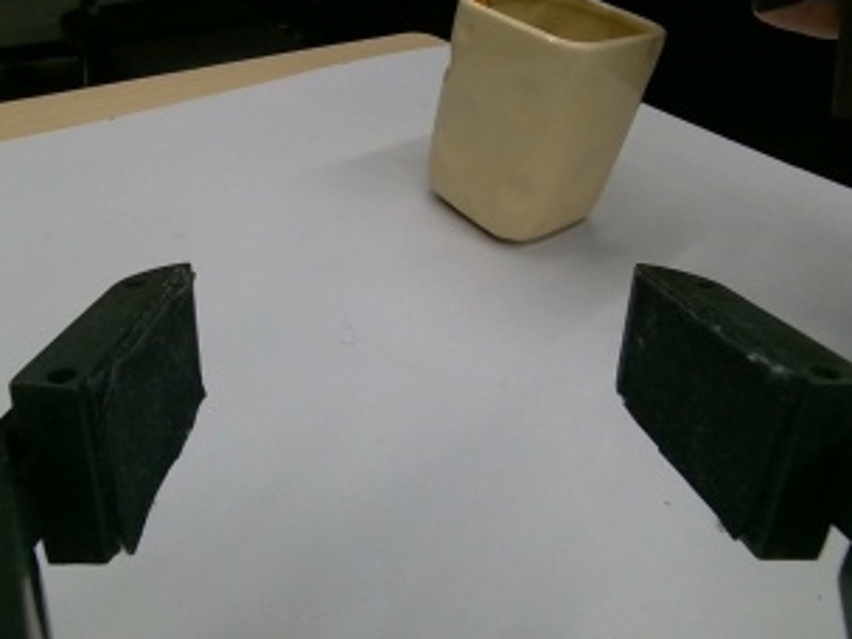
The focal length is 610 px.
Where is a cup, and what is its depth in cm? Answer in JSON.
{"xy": [556, 54], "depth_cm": 26.7}
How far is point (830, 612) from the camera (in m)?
0.198
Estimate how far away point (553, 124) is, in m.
0.287
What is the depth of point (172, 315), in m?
0.089
